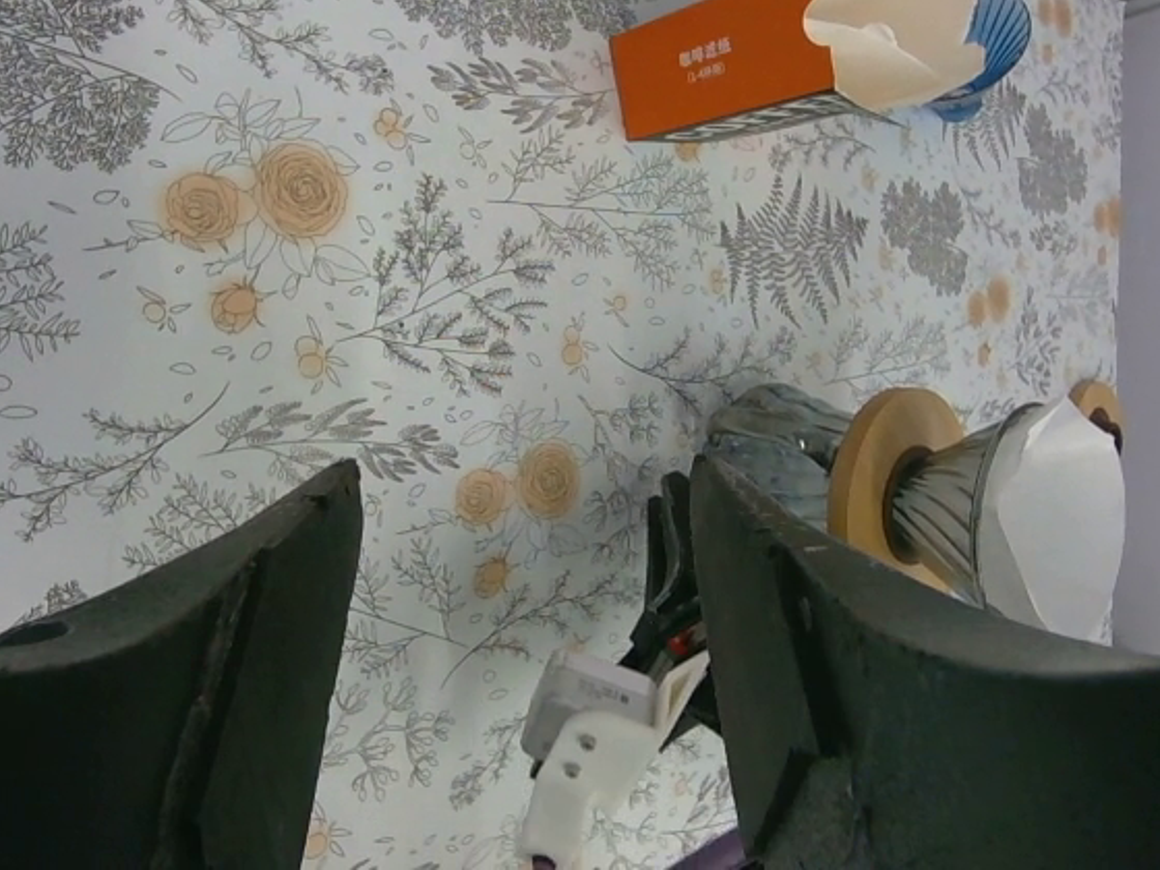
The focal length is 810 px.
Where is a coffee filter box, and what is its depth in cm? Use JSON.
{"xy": [860, 25], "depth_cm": 35.5}
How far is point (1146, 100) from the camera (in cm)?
86.9
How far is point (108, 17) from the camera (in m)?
0.291
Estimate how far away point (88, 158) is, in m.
0.288
